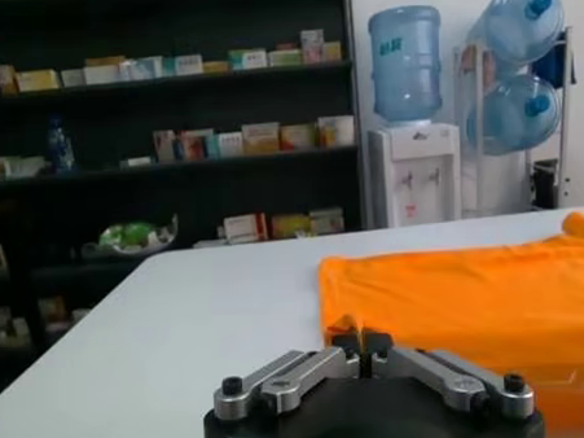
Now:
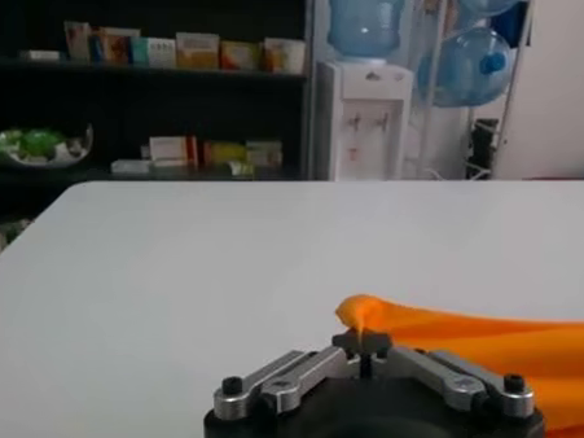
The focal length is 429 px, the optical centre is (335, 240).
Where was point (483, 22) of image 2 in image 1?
[525, 70]
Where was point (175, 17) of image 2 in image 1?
[242, 113]
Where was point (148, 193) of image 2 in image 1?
[211, 257]
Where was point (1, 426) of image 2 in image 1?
[85, 430]
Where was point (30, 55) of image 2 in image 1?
[128, 163]
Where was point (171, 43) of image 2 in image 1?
[238, 135]
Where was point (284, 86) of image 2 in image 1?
[339, 156]
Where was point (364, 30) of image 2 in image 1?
[407, 96]
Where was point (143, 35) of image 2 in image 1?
[215, 132]
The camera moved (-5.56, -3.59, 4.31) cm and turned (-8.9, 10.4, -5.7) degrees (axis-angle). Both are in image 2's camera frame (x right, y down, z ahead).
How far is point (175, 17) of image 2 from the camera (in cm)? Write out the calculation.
Match in image 1: (242, 113)
Lens distortion: small
With the camera's turn undone = (242, 113) rotated by (8.9, -10.4, 5.7) degrees = (166, 12)
Parallax in x = 166 - 175 = -9 px, too small to triangulate
Depth by eye: about 157.7 cm
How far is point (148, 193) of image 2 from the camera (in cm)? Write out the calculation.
Match in image 1: (211, 257)
Lens distortion: small
With the camera's turn undone = (211, 257) rotated by (8.9, -10.4, 5.7) degrees = (122, 171)
Parallax in x = 122 - 148 = -26 px
Pixels from centre = 122 - 335 = -213 px
Depth = (focal length * move right - pixels from centre * move ahead) / parallax = (429 * (-5.56) - (-213) * 4.31) / (-26) = (-2385.24 - (-918.03)) / (-26) = -1467.21 / (-26) = 56.4 cm
